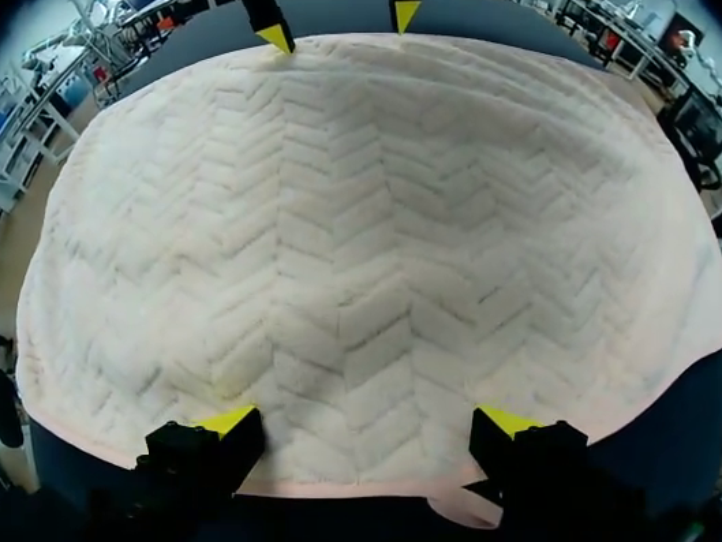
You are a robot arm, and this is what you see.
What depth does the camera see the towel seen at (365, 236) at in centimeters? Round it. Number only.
12
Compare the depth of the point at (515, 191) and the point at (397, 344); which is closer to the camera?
point at (397, 344)
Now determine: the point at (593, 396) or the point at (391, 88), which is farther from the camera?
point at (391, 88)
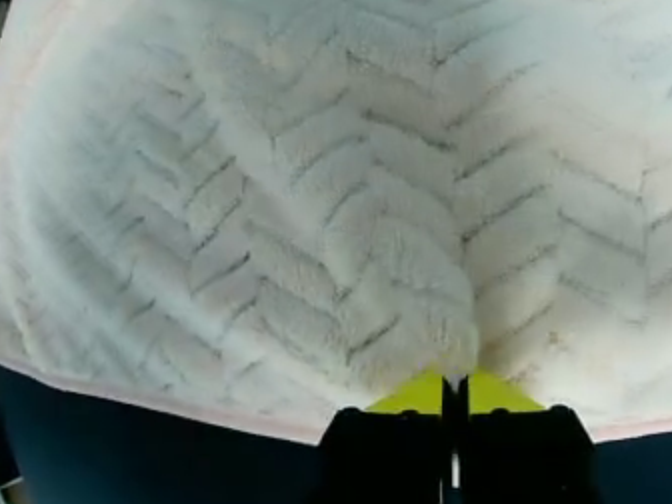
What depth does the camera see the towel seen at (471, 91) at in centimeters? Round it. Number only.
11
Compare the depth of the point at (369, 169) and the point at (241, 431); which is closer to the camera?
point at (369, 169)
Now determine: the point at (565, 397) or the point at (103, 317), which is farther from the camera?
point at (103, 317)
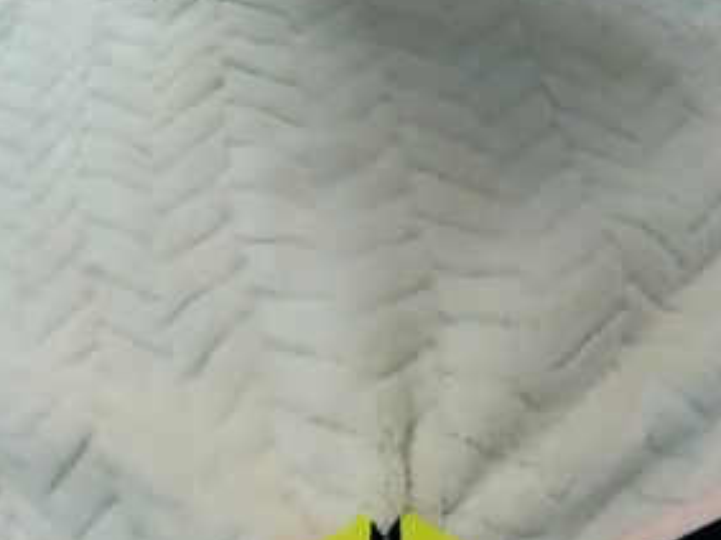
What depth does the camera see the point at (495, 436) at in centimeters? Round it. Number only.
13
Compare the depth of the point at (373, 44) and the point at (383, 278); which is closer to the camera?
point at (383, 278)
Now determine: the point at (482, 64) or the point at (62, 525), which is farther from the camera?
point at (482, 64)
